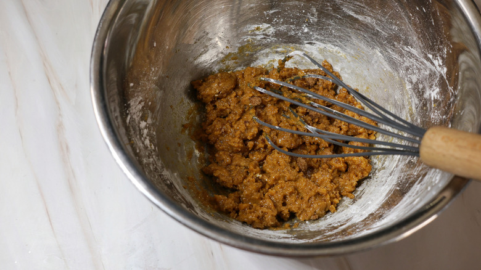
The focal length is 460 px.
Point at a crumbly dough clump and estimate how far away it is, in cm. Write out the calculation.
Pixel: (266, 166)
Edges: (203, 79), (337, 203)
Span in the image = √((337 − 203)² + (203 − 79)²) = 183 px
Physical span ≈ 12.5 cm
Depth = focal length × physical span ÷ span in the image = 460 × 12.5 ÷ 183 = 31.4 cm
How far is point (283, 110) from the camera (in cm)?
33.1
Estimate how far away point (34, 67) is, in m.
0.329
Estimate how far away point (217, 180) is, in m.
0.306
